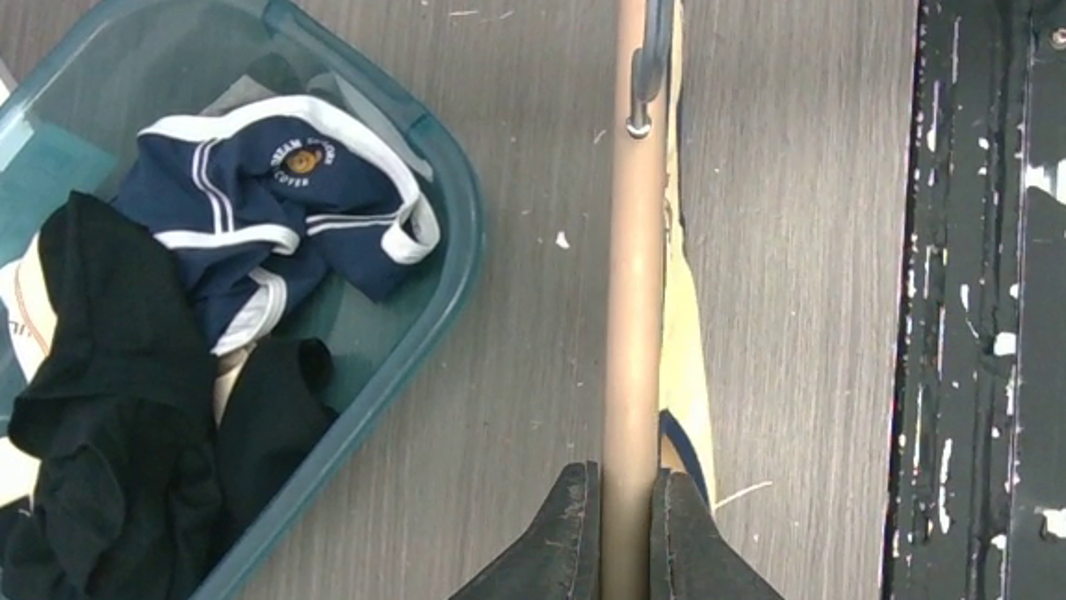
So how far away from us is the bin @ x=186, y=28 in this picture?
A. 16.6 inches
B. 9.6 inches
A

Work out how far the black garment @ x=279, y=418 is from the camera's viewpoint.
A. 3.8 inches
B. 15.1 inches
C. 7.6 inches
B

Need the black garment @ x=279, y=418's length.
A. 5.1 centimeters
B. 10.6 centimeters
B

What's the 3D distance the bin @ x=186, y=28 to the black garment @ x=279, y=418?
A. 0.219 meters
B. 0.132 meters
A

